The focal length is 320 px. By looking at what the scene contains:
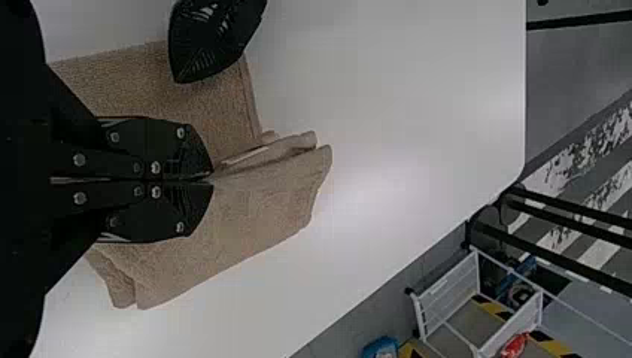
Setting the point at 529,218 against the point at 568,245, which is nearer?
the point at 529,218

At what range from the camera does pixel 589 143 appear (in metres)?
2.718

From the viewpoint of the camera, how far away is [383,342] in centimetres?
187.8

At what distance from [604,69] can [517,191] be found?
1479 mm

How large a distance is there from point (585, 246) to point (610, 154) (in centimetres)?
91.8

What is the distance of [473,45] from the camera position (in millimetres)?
476

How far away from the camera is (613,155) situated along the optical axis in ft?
9.979

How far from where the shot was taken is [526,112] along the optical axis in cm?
212.2

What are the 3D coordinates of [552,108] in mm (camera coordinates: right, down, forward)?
(1634, -491, 2264)

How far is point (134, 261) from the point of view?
275mm

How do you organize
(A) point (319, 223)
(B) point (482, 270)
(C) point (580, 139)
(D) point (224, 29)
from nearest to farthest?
(D) point (224, 29), (A) point (319, 223), (B) point (482, 270), (C) point (580, 139)

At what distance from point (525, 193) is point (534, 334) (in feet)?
2.811

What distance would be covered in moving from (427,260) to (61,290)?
6.308 ft

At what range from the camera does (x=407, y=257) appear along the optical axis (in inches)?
21.03

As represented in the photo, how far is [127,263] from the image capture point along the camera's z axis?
0.272 metres

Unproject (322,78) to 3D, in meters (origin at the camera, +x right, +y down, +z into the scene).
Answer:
(0.002, -0.112, 0.365)

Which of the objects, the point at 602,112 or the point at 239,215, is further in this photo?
the point at 602,112

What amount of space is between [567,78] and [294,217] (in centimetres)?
268.1

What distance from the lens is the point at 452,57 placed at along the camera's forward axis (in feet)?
1.513

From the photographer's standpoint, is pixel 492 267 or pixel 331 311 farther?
pixel 492 267

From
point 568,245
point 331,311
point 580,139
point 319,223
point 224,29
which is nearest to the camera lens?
point 224,29

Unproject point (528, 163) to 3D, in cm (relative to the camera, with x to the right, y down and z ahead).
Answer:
(149.4, -10.3, 231.2)

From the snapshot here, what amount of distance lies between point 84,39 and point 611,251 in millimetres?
4850
